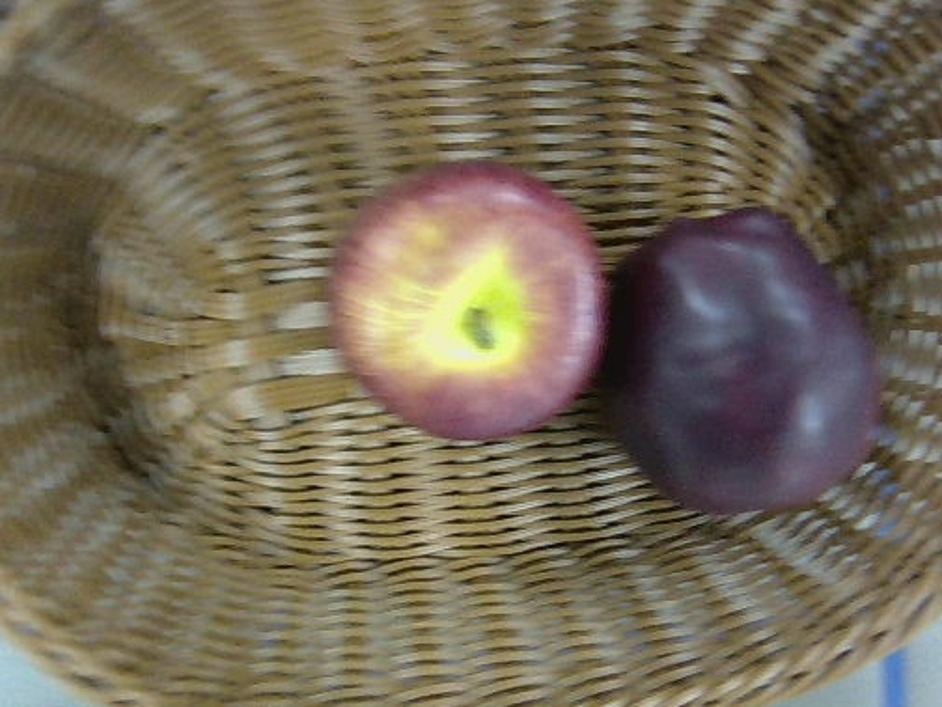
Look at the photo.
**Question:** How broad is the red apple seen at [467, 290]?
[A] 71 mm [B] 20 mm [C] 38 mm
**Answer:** [A]

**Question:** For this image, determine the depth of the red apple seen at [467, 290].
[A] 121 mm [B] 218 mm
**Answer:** [B]

